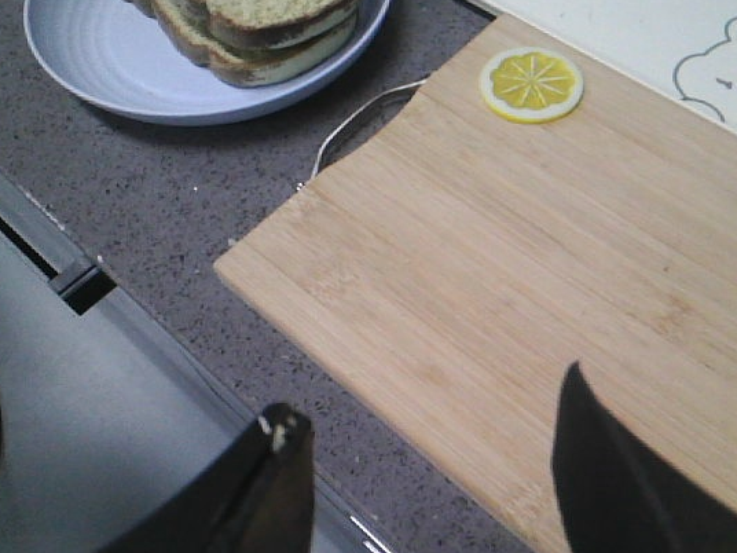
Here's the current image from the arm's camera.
Q1. Is the wooden cutting board at pixel (476, 253) down or up from the bread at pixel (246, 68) as it appears in the image?
A1. Down

Q2. What is the camera-frame offset (left/right, up/down, forward/back) of the yellow lemon at pixel (531, 84) relative to the bread at pixel (246, 68)?
A2. Right 0.163 metres, down 0.012 metres and back 0.009 metres

Q3. which way does the bread need to move to get to the wooden cutting board at pixel (476, 253)? left or right?
A3. Right

